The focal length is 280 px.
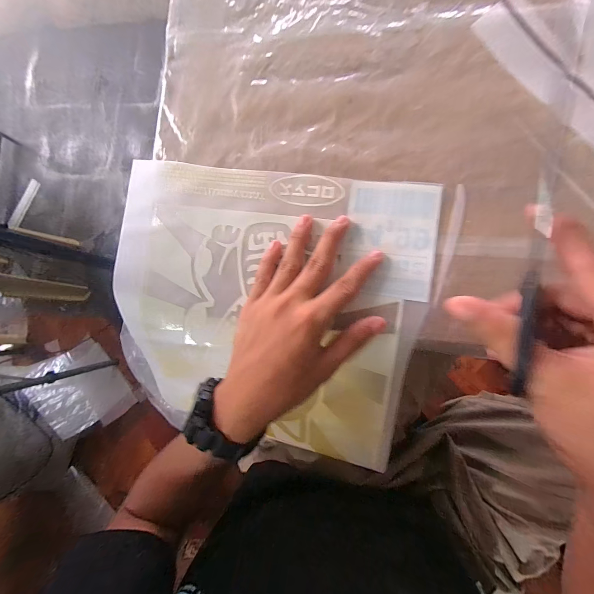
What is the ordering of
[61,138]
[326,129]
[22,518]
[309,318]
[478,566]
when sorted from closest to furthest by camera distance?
[309,318]
[326,129]
[478,566]
[22,518]
[61,138]

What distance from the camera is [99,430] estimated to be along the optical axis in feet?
3.64

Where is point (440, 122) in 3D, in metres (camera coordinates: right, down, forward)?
(0.123, -0.150, 0.238)

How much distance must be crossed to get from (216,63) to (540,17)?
11.19 inches

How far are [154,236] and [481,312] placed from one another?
27.9cm

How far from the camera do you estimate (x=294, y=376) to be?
7.97 inches

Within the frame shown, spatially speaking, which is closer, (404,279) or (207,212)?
(404,279)

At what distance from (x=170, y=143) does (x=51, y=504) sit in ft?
5.06

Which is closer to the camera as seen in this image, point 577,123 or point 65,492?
point 577,123

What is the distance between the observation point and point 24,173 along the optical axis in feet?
4.24

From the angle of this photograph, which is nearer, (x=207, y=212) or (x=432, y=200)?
(x=432, y=200)

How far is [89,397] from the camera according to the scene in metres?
1.09

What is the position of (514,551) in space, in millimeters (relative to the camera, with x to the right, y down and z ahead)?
(246, 287, 312)

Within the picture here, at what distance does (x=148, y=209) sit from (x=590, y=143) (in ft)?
1.25

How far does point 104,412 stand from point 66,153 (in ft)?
3.89

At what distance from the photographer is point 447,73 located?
0.24 meters

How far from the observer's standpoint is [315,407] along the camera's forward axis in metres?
0.26

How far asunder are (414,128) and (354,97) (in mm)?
62

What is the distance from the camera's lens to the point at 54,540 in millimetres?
1152

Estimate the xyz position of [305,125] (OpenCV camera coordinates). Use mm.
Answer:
(8, -161, 259)

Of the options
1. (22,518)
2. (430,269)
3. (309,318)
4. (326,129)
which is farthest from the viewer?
(22,518)

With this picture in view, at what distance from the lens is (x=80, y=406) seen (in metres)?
1.08

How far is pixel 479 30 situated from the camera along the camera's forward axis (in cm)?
23.5
